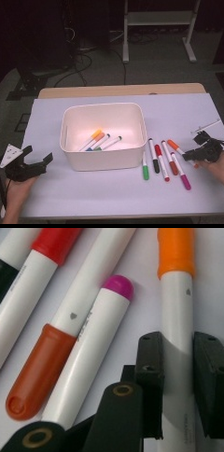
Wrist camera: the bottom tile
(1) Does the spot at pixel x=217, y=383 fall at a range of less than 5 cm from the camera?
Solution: nope
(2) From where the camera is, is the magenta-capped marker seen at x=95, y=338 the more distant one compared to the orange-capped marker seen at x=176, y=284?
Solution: yep
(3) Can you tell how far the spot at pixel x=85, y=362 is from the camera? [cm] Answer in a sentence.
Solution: From the lens, the spot at pixel x=85, y=362 is about 12.0 cm away.
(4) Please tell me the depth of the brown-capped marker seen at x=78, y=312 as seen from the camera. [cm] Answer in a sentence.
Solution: The camera is separated from the brown-capped marker seen at x=78, y=312 by 12.6 cm.
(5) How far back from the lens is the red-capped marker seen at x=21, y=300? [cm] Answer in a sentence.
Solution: The distance from the camera to the red-capped marker seen at x=21, y=300 is 13.9 cm.
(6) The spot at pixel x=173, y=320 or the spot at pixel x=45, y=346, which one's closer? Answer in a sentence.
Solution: Measured from the camera, the closer of the spot at pixel x=45, y=346 and the spot at pixel x=173, y=320 is the spot at pixel x=173, y=320.
